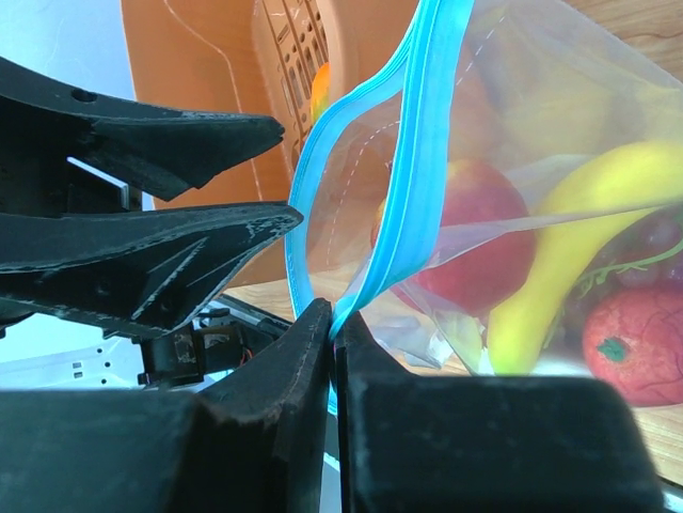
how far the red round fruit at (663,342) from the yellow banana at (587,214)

7.1 centimetres

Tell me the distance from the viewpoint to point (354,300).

13.0 centimetres

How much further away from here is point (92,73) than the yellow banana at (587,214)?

54.9 centimetres

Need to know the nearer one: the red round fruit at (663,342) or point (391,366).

Point (391,366)

